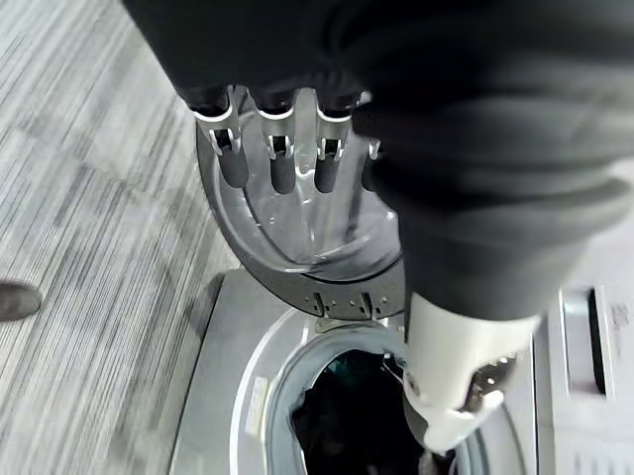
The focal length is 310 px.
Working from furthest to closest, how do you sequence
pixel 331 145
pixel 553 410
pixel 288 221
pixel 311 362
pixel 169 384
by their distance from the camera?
pixel 169 384 > pixel 311 362 > pixel 288 221 > pixel 553 410 > pixel 331 145

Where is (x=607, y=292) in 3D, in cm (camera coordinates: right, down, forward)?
(31.9, 4.3, 34.6)

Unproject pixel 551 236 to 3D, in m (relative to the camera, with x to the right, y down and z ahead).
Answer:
(0.040, -0.003, 0.054)

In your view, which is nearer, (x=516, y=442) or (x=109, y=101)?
(x=516, y=442)

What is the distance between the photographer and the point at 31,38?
49.2cm

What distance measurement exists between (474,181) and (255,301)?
64.7 cm

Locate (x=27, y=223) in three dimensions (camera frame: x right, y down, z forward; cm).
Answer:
(-47.6, -5.1, 49.4)

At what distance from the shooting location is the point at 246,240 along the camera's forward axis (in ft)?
1.608

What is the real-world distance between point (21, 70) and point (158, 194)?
0.274 metres

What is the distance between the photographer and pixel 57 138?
523 mm

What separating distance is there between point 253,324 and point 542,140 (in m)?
0.637

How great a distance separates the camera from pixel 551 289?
0.063 m

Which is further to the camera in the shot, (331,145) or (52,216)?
(52,216)

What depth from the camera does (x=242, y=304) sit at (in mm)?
687

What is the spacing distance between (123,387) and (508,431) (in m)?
0.645

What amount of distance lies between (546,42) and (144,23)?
0.078 m

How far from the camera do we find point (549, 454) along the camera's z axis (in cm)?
32.0

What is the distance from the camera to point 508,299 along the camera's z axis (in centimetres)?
6.2

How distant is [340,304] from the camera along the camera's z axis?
0.483 metres

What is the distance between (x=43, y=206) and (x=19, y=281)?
126 mm

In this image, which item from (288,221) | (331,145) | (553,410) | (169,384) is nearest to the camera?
(331,145)

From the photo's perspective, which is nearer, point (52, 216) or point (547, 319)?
point (547, 319)

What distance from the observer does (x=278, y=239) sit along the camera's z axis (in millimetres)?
492
